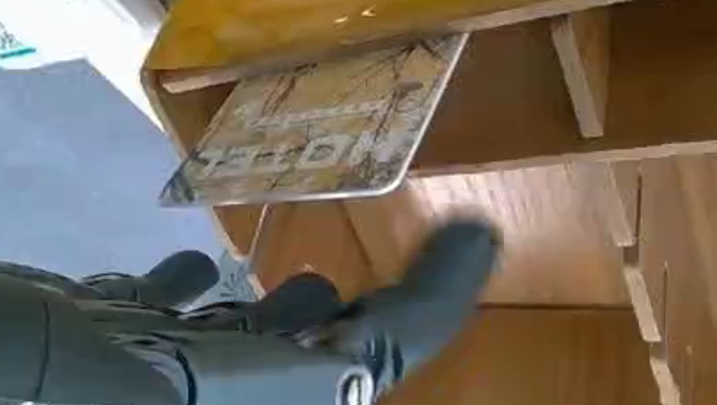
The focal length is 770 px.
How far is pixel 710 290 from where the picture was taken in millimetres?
215

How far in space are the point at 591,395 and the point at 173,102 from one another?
0.138m

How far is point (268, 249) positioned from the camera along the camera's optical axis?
220 mm

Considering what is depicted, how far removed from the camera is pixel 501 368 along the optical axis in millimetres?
238

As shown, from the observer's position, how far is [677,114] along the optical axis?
5.53 inches

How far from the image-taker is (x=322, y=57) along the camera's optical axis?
0.514ft

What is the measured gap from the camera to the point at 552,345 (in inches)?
9.25

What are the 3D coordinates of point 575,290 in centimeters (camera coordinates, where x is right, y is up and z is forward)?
(6.3, -2.5, 23.5)

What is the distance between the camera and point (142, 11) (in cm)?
22.6

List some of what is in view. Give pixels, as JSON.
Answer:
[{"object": "hotel card", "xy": [318, 123]}]

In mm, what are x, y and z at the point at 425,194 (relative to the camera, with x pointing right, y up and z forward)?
(19, 3, 234)

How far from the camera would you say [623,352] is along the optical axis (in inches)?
8.85
